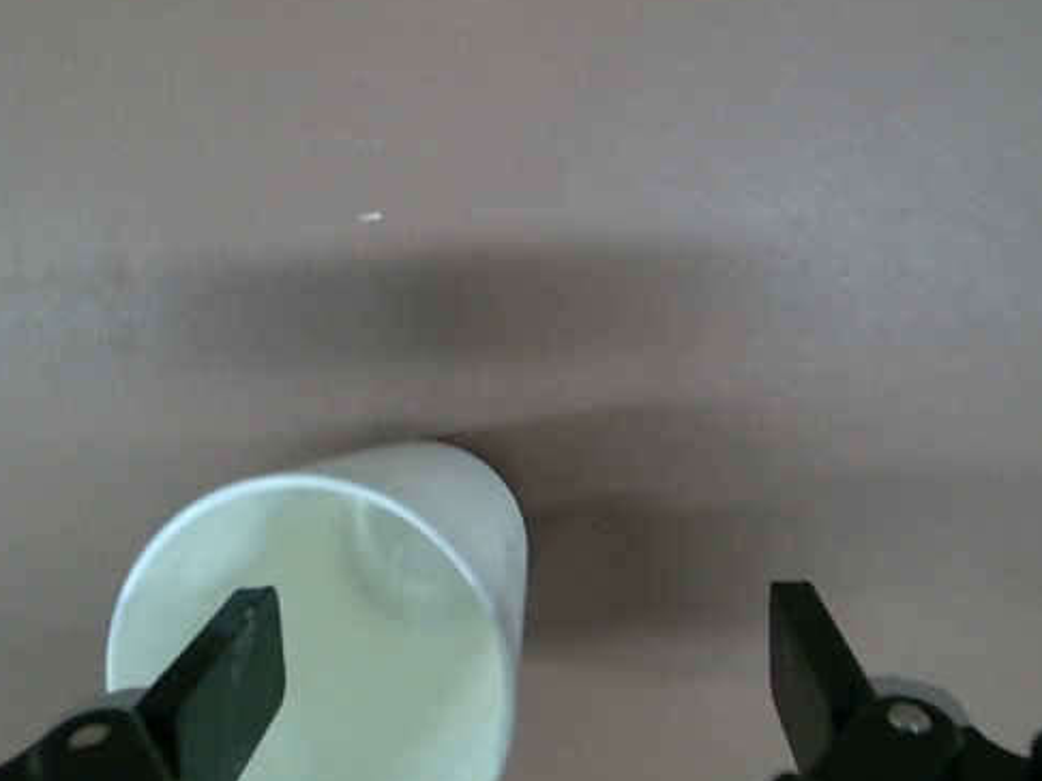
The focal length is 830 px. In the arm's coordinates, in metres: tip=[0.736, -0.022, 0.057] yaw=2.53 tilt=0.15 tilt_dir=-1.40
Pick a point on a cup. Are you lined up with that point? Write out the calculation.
Cup: pixel (391, 550)
Going straight down, the gripper lands at: (525, 599)
Gap right in the image ≈ -0.048 m
Gap up in the image ≈ -0.010 m (measured parallel to the ground, though from here the point appears above the landing spot)
Image right, in the arm's axes = (cos(yaw), sin(yaw)) = (cos(2.53), sin(2.53)) = (-0.819, 0.574)
Image up, in the arm's axes = (-sin(yaw), cos(yaw)) = (-0.574, -0.819)
Move = gap right · image right + gap up · image up = -0.048 · (-0.819, 0.574) + (-0.010) · (-0.574, -0.819) = (0.045, -0.019) m
New position = tip + move = (0.736, -0.022) + (0.045, -0.019) = (0.781, -0.041) m
Distance to move = √(0.045² + (-0.019)²) = 0.049 m
Lined up (within 0.02 m)? 0.049 ≥ 0.02, so no
